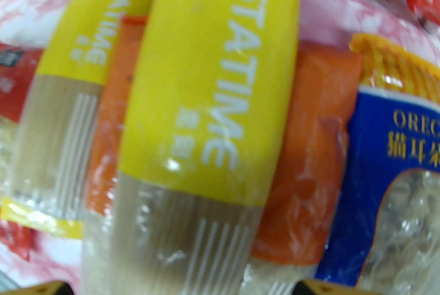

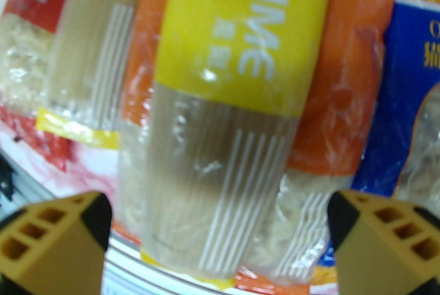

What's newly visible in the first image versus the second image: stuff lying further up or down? Up
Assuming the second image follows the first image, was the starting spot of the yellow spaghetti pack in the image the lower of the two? Yes
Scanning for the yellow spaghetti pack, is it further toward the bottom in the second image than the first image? No
